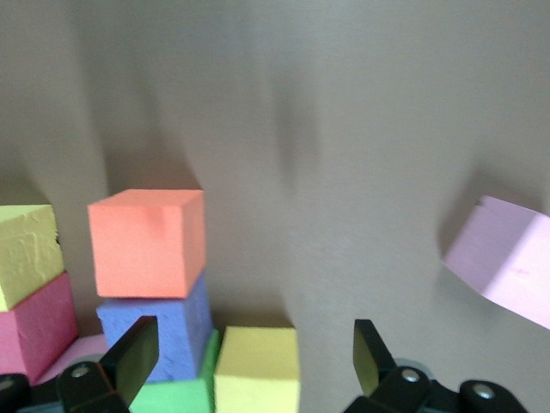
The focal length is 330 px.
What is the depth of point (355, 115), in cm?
24.4
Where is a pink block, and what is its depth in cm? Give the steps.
Pixel: (39, 329)
Opposite edges: (38, 290), (38, 378)
Size in the image = 378 − 290 = 88 px
Real size ≈ 6.5 cm
Depth = focal length × real size / size in the image = 330 × 6.5 / 88 = 24.4 cm
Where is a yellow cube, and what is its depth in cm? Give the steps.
Pixel: (256, 378)
Opposite edges: (216, 369), (299, 369)
Size in the image = 299 − 216 = 83 px
Real size ≈ 5.9 cm
Depth = focal length × real size / size in the image = 330 × 5.9 / 83 = 23.5 cm
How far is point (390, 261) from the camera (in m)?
0.271
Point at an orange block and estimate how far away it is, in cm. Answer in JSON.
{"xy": [148, 231], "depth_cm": 20.7}
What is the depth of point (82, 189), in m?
0.260
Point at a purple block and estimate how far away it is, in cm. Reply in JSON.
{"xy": [186, 327], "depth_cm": 22.0}
